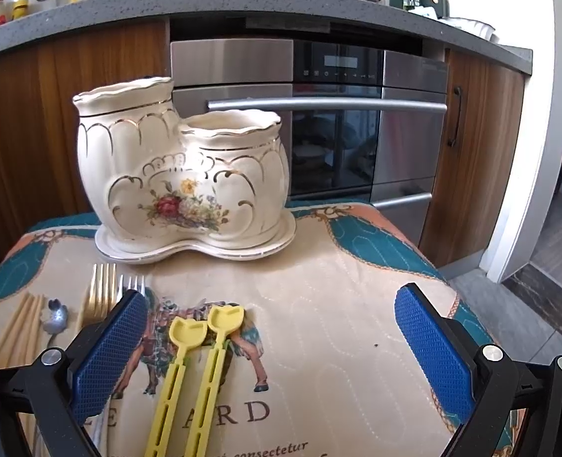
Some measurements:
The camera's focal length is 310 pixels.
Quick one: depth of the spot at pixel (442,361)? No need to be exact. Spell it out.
eight centimetres
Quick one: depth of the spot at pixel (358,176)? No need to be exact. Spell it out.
sixty-one centimetres
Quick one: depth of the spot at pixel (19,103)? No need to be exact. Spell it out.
thirty-two centimetres
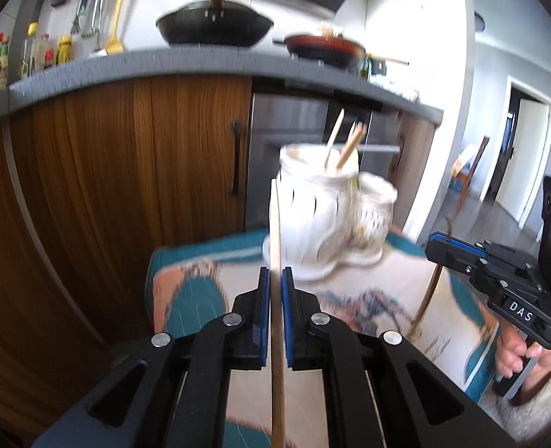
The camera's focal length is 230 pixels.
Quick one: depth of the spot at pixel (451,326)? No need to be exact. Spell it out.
twenty-two centimetres
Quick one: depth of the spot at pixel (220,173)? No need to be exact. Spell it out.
forty-four centimetres
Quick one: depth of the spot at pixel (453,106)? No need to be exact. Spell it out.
seventy-six centimetres
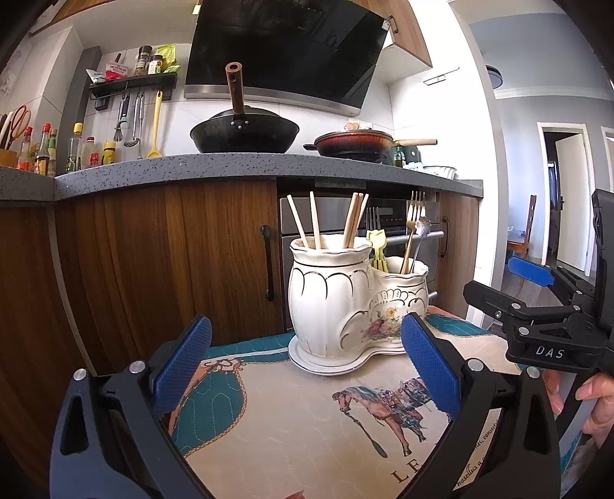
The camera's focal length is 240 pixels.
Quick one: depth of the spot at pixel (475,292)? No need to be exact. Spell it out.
fourteen centimetres
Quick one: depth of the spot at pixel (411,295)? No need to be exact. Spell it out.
twenty-four centimetres
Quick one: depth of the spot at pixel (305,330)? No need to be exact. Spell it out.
twenty-three centimetres
